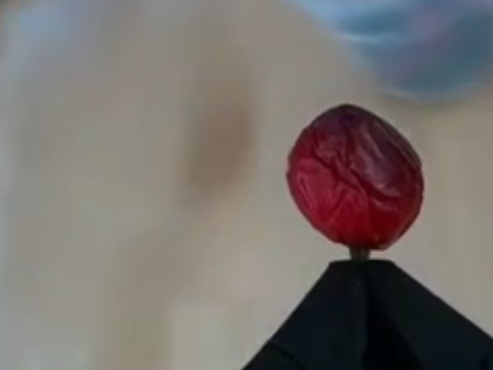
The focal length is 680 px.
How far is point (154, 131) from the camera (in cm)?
41.4
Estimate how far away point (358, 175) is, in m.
0.111
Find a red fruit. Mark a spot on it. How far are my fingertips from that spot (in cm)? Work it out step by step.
Where the fingertips would meet: at (363, 295), depth ≈ 11.0 cm
Red fruit: at (352, 161), depth ≈ 11.2 cm
Ahead = object depth − fingertip depth = 11.2 − 11.0 = 0.2 cm
Right of the fingertips ≈ -0.2 cm
Down from the fingertips ≈ -2.2 cm
Total distance = √(ahead² + right² + down²) = √(0.2² + (-0.2)² + (-2.2)²) = 2.2 cm
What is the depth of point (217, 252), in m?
0.341
